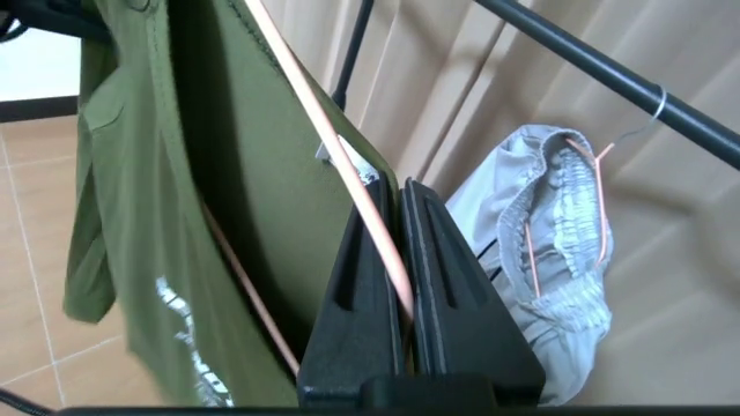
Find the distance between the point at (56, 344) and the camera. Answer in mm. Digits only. 1046
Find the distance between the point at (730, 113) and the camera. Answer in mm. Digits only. 447
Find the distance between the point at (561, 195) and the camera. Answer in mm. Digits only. 470
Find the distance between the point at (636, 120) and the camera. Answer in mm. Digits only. 532
